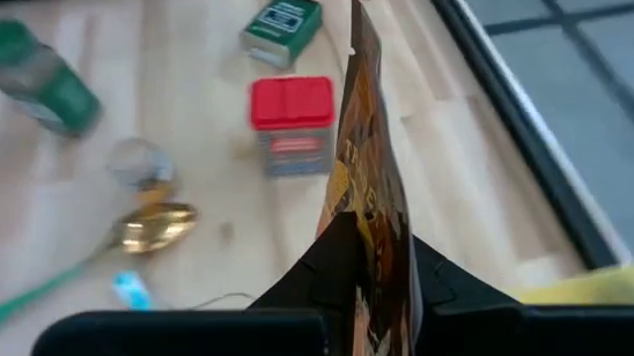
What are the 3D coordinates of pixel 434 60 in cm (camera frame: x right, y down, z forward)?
(13.0, -13.0, 40.9)

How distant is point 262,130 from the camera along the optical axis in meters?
0.282

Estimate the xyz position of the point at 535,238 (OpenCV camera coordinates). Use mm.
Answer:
(183, 51, 308)

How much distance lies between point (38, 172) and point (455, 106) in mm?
407

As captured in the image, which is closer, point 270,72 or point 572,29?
point 270,72

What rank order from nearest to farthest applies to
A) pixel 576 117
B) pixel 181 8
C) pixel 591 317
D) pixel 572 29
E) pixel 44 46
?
1. pixel 591 317
2. pixel 44 46
3. pixel 181 8
4. pixel 576 117
5. pixel 572 29

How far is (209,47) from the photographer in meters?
0.430

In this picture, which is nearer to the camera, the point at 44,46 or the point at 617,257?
the point at 617,257

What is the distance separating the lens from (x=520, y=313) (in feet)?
0.124

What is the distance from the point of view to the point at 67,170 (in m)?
0.360

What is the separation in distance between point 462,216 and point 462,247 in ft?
0.092

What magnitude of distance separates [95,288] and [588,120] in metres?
1.667

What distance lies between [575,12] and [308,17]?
73.95 inches

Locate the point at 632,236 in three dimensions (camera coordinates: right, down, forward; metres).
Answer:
(1.022, 0.190, 1.172)

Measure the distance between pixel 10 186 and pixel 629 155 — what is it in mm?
1721

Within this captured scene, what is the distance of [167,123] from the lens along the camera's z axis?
0.382 meters

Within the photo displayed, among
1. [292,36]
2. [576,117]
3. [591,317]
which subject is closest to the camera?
[591,317]

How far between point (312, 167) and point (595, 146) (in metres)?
1.446

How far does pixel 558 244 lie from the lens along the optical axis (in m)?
0.305

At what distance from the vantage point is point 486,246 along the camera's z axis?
30.8 cm

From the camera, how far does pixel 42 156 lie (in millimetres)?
368

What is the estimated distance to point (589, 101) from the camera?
4.731ft

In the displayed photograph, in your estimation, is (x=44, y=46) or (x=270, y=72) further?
(x=270, y=72)
